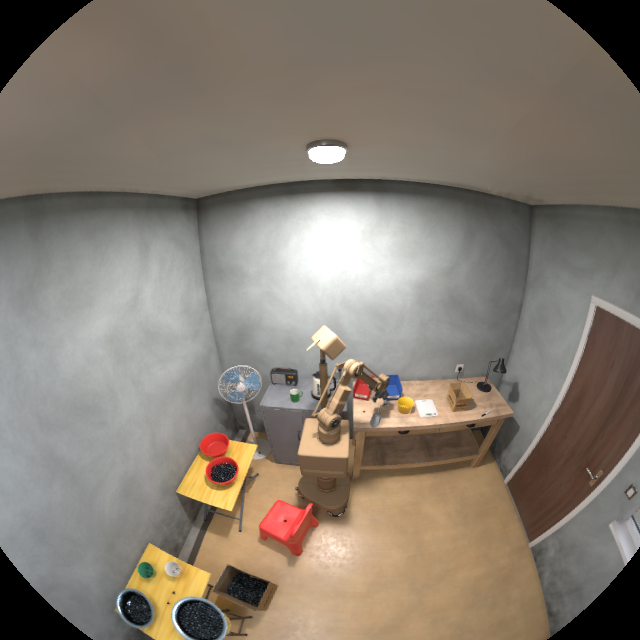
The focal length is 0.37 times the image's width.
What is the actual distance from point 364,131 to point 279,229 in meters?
1.190

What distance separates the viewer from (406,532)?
137.7 centimetres

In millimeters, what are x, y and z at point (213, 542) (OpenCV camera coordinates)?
(-940, 1964, 1269)

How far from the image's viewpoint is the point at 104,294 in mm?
947

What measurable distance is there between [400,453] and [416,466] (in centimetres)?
22.4

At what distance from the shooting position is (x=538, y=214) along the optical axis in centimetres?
134.1

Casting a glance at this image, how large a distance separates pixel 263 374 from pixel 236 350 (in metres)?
0.370

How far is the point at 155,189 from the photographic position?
1.145 m

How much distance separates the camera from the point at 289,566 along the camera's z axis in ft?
3.763

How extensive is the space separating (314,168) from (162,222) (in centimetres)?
116.8

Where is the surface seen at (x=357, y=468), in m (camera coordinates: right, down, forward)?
(0.360, 1.424, 1.941)

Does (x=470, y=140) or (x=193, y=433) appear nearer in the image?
(x=470, y=140)

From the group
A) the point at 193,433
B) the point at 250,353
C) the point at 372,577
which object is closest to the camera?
the point at 372,577

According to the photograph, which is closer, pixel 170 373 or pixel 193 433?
pixel 170 373

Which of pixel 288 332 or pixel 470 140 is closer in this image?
pixel 470 140

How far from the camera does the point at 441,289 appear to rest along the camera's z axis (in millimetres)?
1833

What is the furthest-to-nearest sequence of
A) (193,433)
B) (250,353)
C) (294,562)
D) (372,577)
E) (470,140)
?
(250,353) → (193,433) → (294,562) → (372,577) → (470,140)

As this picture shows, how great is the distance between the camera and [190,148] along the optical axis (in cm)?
71.2

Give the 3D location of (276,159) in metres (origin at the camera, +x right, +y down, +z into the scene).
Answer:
(-0.238, -0.879, 1.074)

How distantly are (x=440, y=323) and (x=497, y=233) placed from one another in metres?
0.998

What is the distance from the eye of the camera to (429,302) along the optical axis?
6.192ft

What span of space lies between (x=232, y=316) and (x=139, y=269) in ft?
3.379

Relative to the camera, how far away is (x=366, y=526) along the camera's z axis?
1.501m
